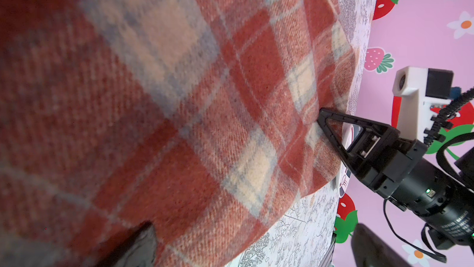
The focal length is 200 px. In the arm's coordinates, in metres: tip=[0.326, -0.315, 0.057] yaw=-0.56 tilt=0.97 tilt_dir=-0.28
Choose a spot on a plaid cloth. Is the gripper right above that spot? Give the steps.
Plaid cloth: pixel (166, 55)
Where the gripper would land: (211, 212)
Offset right in the image: about -0.017 m
Offset up in the image: about 0.077 m
Image right, in the arm's axes = (cos(yaw), sin(yaw)) = (cos(-0.56), sin(-0.56)) = (0.847, -0.531)
Image up, in the arm's axes = (-sin(yaw), cos(yaw)) = (0.531, 0.847)
Move = offset right * image right + offset up * image up = -0.017 * (0.847, -0.531) + 0.077 * (0.531, 0.847) = (0.026, 0.074) m
New position = tip + move = (0.326, -0.315) + (0.026, 0.074) = (0.352, -0.241) m
Distance to move = sqrt(0.026^2 + 0.074^2) = 0.078 m
Lined up (within 0.02 m)? 0.078 >= 0.02, so no
